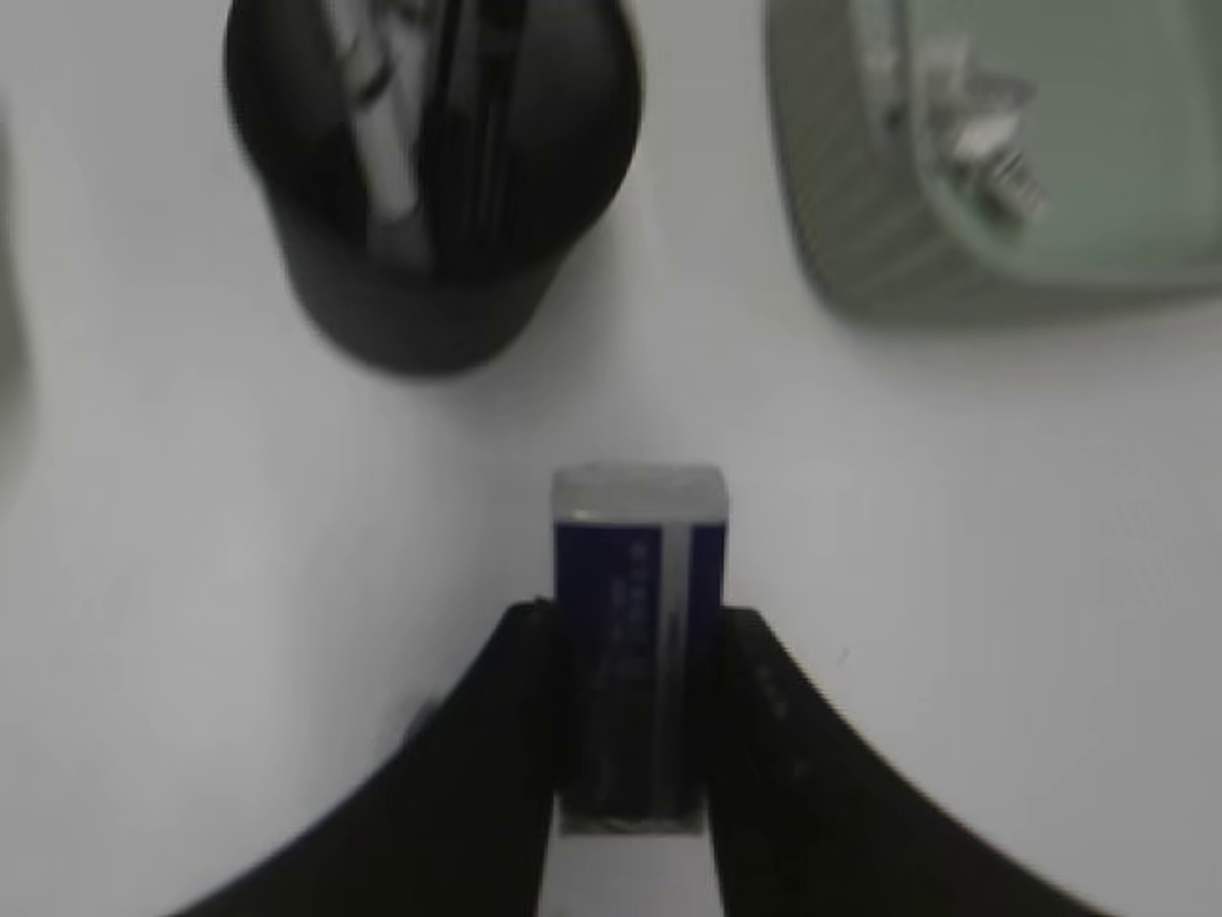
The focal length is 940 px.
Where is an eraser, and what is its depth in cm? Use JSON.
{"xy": [638, 642], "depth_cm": 11.5}
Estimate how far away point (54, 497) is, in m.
0.256
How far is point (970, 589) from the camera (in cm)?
32.1
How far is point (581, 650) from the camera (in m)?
0.115
